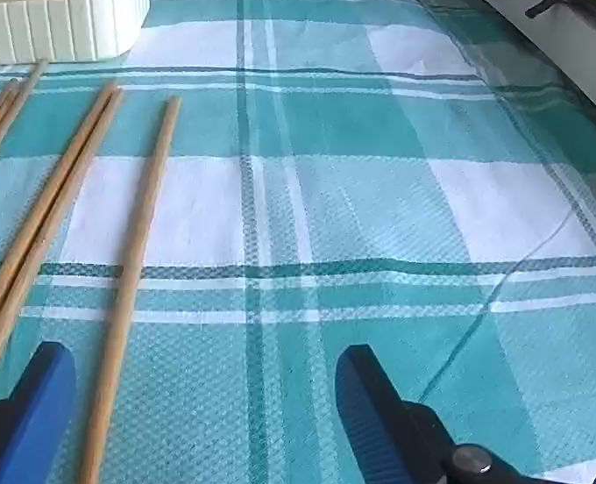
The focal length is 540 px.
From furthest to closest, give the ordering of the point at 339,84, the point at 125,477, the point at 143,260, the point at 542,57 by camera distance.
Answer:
the point at 542,57 > the point at 339,84 > the point at 143,260 > the point at 125,477

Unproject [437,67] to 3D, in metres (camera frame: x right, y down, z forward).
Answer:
(0.104, -0.122, 0.367)

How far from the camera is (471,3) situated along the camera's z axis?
49.4 cm

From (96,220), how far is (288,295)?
0.09 m

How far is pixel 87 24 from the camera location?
310 mm

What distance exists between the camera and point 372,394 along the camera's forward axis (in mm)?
100

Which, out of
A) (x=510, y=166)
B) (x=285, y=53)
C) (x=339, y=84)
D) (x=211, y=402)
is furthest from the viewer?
(x=285, y=53)

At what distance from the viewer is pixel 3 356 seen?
0.17 metres

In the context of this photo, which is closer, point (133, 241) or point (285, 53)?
point (133, 241)

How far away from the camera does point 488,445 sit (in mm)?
166

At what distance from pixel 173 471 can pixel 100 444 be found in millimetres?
24

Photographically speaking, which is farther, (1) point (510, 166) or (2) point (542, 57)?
(2) point (542, 57)

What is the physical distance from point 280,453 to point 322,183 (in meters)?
0.14

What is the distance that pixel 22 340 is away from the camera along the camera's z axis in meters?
0.17

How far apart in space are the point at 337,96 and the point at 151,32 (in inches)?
6.14

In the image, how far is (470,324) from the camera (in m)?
0.20

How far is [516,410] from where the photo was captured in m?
0.18

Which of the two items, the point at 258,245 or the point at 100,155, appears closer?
the point at 258,245

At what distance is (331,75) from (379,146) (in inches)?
3.18

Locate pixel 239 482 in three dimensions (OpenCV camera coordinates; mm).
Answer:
(-15, 72, 149)

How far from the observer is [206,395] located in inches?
6.72

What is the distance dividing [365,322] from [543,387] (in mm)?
75

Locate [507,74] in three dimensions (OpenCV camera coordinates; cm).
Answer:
(16.4, -12.3, 37.6)
